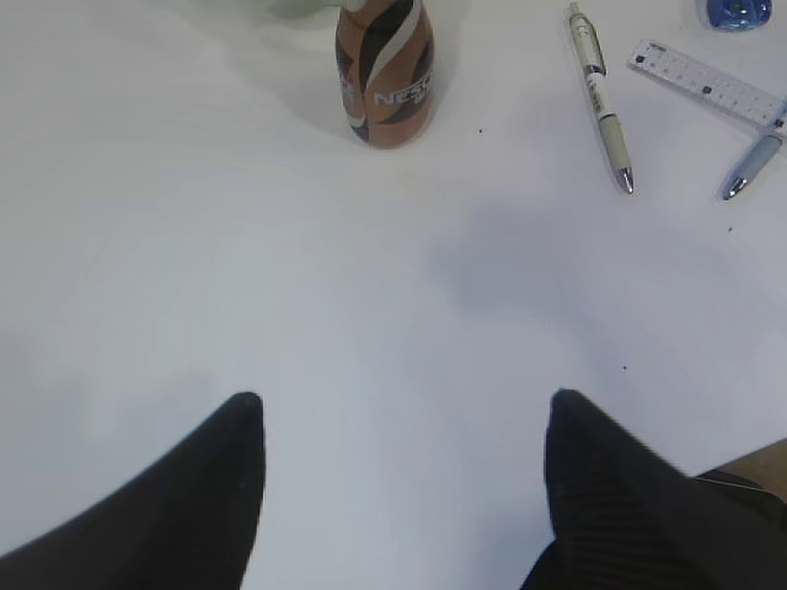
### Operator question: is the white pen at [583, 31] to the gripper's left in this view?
No.

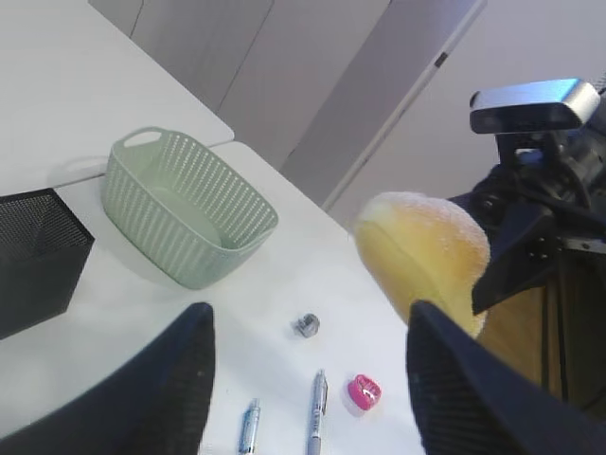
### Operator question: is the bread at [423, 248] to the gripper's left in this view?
No.

